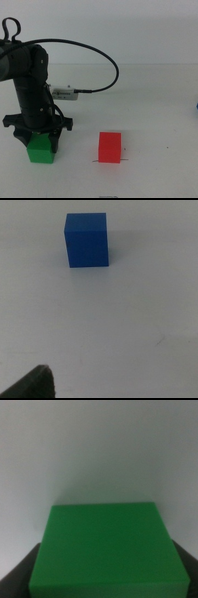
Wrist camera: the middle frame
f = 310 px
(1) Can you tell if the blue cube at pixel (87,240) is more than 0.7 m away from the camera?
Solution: no
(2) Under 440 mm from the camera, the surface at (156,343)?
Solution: yes
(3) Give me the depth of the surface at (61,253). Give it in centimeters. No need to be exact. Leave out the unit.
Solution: 43
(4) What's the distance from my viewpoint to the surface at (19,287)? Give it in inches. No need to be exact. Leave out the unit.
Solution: 15
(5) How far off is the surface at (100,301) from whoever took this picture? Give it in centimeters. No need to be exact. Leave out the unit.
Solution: 34
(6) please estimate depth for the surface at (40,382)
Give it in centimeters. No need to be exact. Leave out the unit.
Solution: 10
